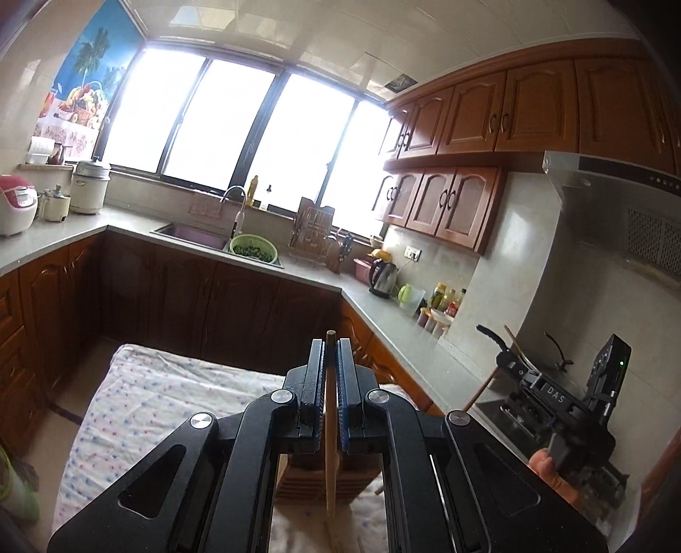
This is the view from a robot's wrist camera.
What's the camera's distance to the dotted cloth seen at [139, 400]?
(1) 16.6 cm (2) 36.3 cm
2
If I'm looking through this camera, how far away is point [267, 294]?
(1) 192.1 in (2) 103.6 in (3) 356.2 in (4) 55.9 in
4
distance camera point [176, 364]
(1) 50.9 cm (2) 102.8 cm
1
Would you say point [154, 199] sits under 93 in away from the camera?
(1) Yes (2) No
1
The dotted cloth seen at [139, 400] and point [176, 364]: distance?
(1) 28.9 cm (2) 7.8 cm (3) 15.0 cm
3
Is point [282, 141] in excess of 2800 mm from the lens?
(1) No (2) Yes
1
